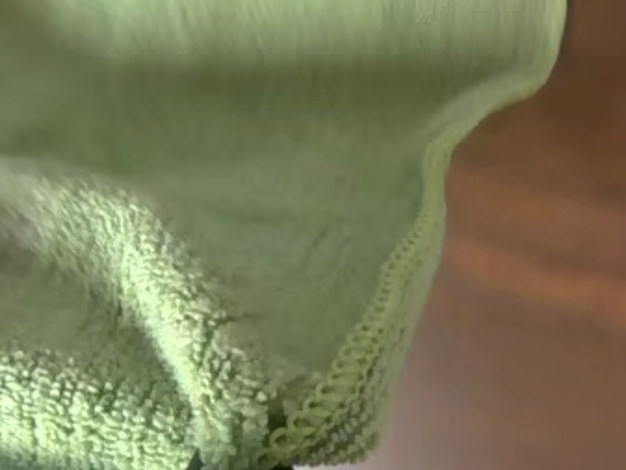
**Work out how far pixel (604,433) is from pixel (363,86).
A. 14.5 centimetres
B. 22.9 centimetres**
A.

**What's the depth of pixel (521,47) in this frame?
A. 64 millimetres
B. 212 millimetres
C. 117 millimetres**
B.

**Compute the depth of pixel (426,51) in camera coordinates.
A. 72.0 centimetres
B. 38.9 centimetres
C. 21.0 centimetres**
C.

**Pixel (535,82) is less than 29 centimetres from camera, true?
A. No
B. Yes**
B.

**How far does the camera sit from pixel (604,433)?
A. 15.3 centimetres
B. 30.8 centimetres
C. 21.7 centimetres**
C.

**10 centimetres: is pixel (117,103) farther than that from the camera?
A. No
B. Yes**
B.

